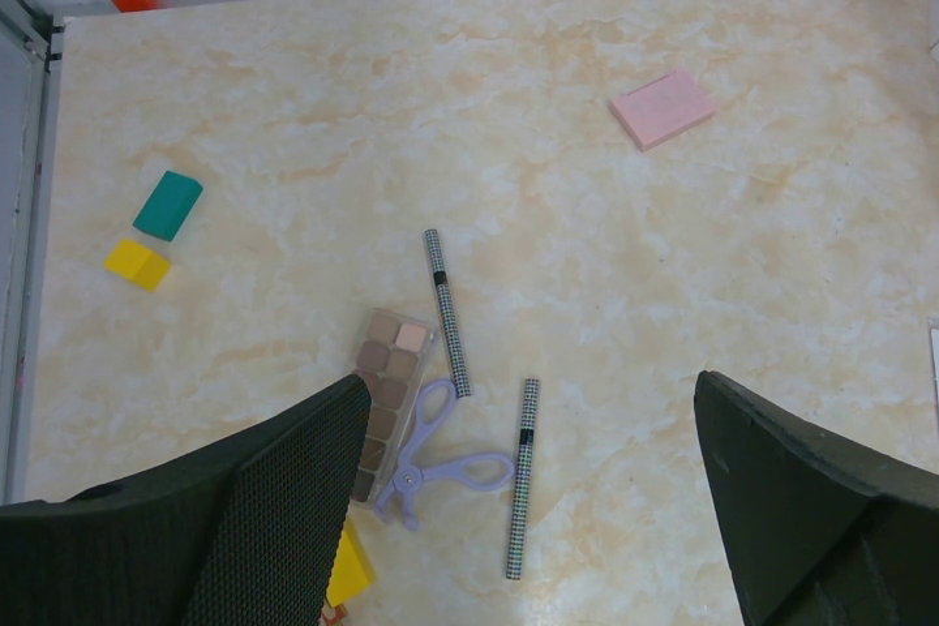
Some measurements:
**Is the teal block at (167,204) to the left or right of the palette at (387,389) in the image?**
left

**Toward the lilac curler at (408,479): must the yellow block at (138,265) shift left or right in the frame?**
right

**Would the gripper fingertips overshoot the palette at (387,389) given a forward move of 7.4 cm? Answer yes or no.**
no

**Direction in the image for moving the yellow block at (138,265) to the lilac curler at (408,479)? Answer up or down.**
down

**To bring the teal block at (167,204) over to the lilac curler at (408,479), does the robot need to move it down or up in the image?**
down

